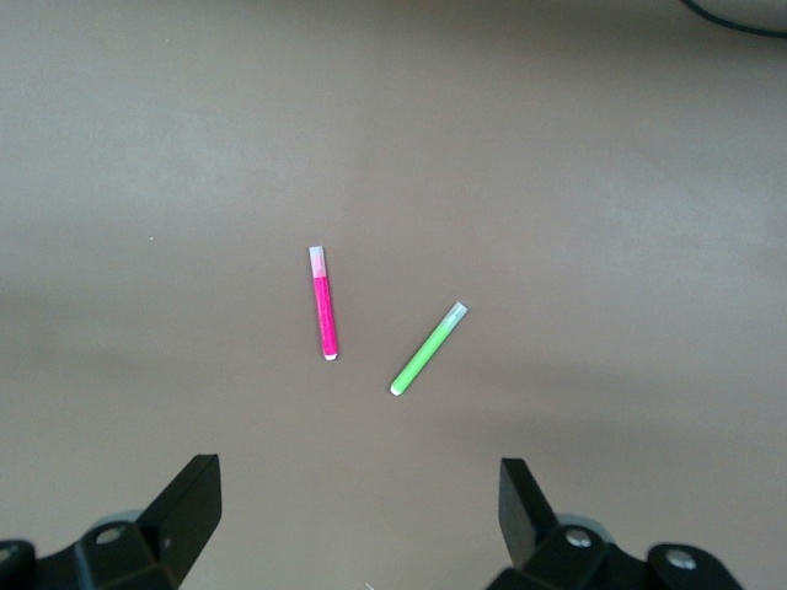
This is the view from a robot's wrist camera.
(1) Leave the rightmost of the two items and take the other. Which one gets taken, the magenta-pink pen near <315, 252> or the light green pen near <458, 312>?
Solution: the magenta-pink pen
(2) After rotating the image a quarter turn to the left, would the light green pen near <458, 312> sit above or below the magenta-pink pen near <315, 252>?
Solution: above
